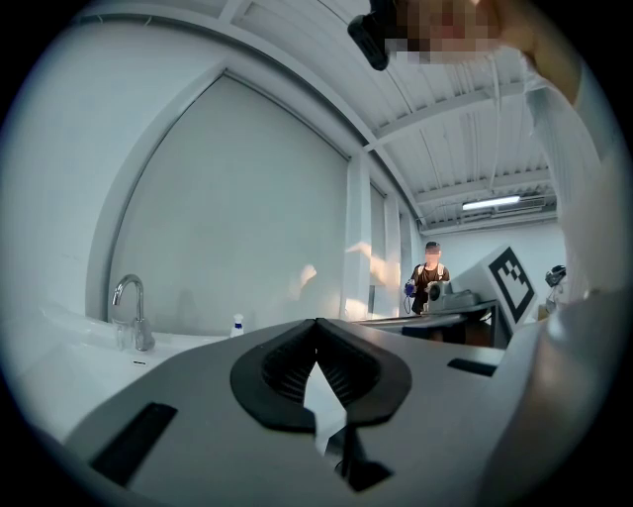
Operator: distance from pixel (x=391, y=181) to pixel (x=180, y=266)? Give it in inches.
Robot: Pixel (x=391, y=181) and pixel (x=180, y=266) are 108.2 in apart.
Operator: Which has the lower depth value, pixel (x=391, y=181) or pixel (x=329, y=253)?
Robot: Checking pixel (x=391, y=181) against pixel (x=329, y=253), the one with less depth is pixel (x=329, y=253).
Operator: What's the distance to pixel (x=411, y=130) from the camera position? Give it in inches.
Robot: The z-distance from the camera to pixel (x=411, y=130) is 47.0 in.
Operator: What distance is there between pixel (x=217, y=321) and pixel (x=329, y=253)? Give it in inches.
Robot: The vector from pixel (x=217, y=321) to pixel (x=329, y=253) has a length of 36.9 in.
Operator: Which is at a greater distance from the camera, pixel (x=308, y=123) or pixel (x=180, y=266)?
Robot: Between pixel (x=308, y=123) and pixel (x=180, y=266), the greater distance from the camera belongs to pixel (x=308, y=123).
Operator: Tell me the distance from the viewpoint to pixel (x=217, y=321). Give it in inches.
Robot: From the viewpoint of this photo, pixel (x=217, y=321) is 24.7 in away.
